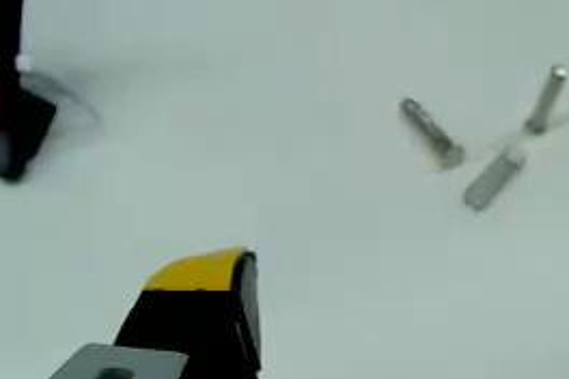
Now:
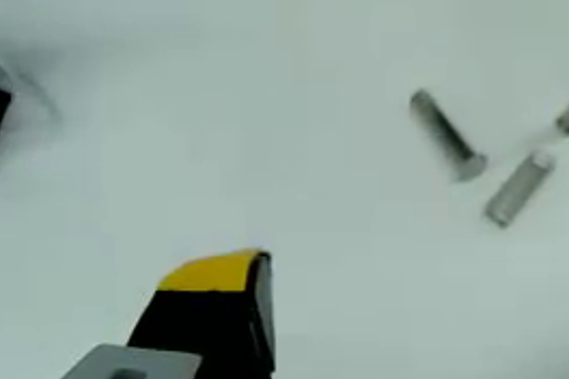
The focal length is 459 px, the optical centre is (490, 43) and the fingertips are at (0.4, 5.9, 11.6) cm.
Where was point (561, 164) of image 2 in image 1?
[531, 160]
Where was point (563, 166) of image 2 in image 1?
[533, 162]
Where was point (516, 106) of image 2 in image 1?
[493, 105]
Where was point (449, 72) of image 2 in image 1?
[432, 83]
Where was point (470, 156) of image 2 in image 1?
[450, 148]
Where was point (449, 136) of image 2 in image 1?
[431, 134]
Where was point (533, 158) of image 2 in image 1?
[506, 154]
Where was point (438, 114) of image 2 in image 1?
[422, 116]
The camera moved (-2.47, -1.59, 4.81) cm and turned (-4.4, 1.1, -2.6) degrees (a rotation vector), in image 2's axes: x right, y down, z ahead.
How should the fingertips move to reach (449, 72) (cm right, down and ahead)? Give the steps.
Match in image 1: (432, 83)
Lens distortion: small
Without the rotation = (432, 83) rotated by (4.4, -1.1, 2.6) degrees = (422, 45)
Disparity in x = 422 − 449 = -27 px
Pixels from centre = 422 − 490 = -68 px
Depth = (focal length × move right − pixels from centre × move ahead) ÷ disparity = (459 × (-2.47) − (-68) × 4.81) ÷ (-27) = (-1133.73 − (-327.08)) ÷ (-27) = -806.65 ÷ (-27) = 29.9 cm
Right of the camera = (x − centre x) × depth ÷ focal length = (449 − 490) × 29.9 ÷ 459 = -2.7 cm
Down from the camera = (y − centre y) × depth ÷ focal length = (72 − 43) × 29.9 ÷ 459 = 1.9 cm
Offset = (right, down, depth) − fingertips = (-2.7, 1.9, 29.9) − (0.4, 5.9, 11.6) = (-3.1, -4.0, 18.3) cm
Between the fingers? no
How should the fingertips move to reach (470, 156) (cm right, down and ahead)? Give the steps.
Match in image 1: (450, 148)
Lens distortion: small
Without the rotation = (450, 148) rotated by (4.4, -1.1, 2.6) degrees = (438, 110)
Disparity in y = 110 − 156 = -46 px
Pixels from centre = 110 − 43 = 67 px
Depth = (focal length × move down − pixels from centre × move ahead) ÷ disparity = (459 × (-1.59) − 67 × 4.81) ÷ (-46) = (-729.81 − 322.27) ÷ (-46) = -1052.08 ÷ (-46) = 22.9 cm
Right of the camera = (x − centre x) × depth ÷ focal length = (470 − 490) × 22.9 ÷ 459 = -1.0 cm
Down from the camera = (y − centre y) × depth ÷ focal length = (156 − 43) × 22.9 ÷ 459 = 5.6 cm
Offset = (right, down, depth) − fingertips = (-1.0, 5.6, 22.9) − (0.4, 5.9, 11.6) = (-1.4, -0.3, 11.3) cm
Between the fingers? no
